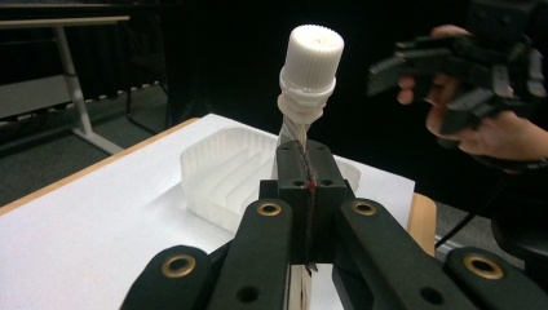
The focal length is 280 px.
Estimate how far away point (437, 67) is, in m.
0.26
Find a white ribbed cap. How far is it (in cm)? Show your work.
Pixel: (305, 80)
Edge pixels: (287, 53), (337, 65)
Span in pixels = √((337 - 287)² + (65 - 53)²) = 51 px
True span ≈ 1.4 cm
Distance from the camera = focal length · true span / span in pixels = 280 · 1.4 / 51 = 7.7 cm
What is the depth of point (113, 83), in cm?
223.8
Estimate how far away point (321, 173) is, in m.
0.08
